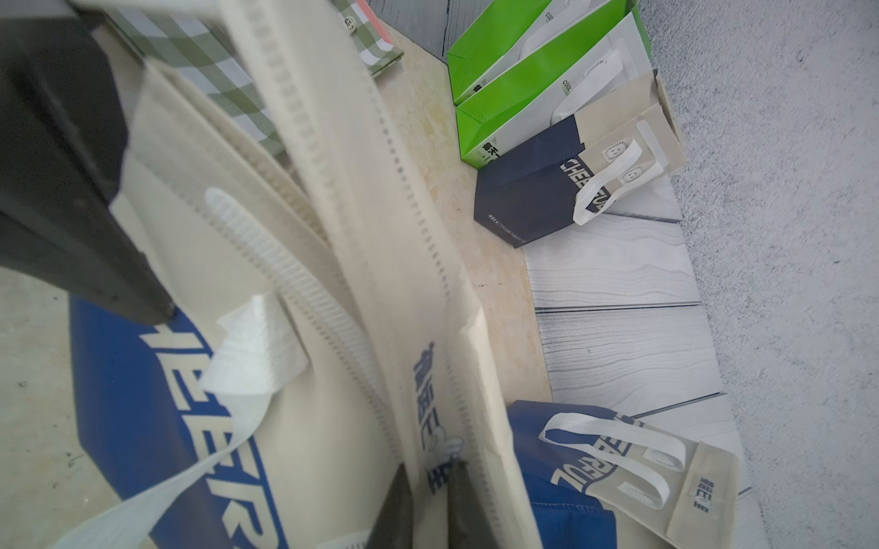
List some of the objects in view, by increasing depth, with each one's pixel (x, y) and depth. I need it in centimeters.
1. green and white bag: [621, 56], 38.2 cm
2. green and white bag: [498, 28], 46.7 cm
3. green and white bag: [485, 111], 48.2 cm

